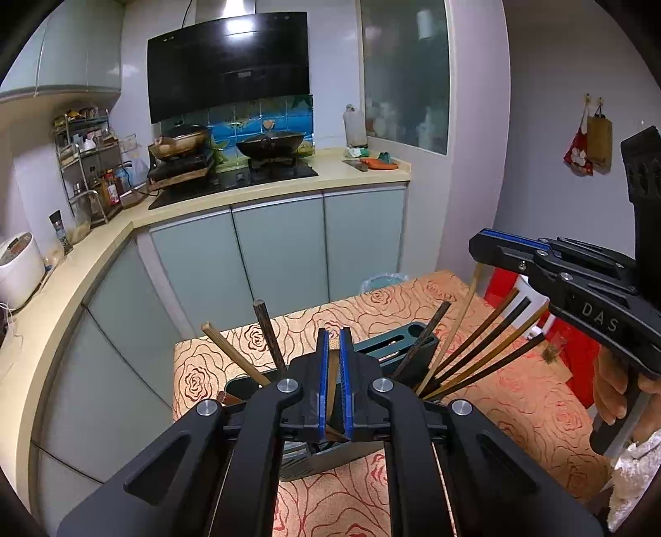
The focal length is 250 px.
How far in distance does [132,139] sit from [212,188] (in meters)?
0.757

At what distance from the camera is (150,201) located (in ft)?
3.073

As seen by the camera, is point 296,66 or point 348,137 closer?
point 296,66

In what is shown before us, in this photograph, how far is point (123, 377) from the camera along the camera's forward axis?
55.3 cm

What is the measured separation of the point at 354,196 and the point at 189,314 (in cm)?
94.9

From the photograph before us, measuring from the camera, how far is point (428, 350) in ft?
0.778

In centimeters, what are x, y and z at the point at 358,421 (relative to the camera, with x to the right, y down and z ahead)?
(0.8, 4.4, 6.7)

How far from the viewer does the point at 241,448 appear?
0.052 m

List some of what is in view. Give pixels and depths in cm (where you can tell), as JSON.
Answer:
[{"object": "rose-patterned table", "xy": [517, 393], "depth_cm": 31.3}, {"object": "dark utensil holder", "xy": [396, 350], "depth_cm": 23.0}, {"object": "thin brown wooden stick", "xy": [331, 396]}]

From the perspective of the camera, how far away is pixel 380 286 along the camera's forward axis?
1.232 meters

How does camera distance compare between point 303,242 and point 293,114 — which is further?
point 293,114

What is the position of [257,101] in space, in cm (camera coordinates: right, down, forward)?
(-39.5, -93.9, 111.5)

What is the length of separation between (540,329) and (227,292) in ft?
4.133

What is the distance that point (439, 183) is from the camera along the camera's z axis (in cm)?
84.9

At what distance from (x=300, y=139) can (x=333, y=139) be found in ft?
1.334

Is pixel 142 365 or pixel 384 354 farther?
pixel 142 365

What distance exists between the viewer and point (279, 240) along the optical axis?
1.031 metres

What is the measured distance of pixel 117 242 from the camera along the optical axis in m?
0.662
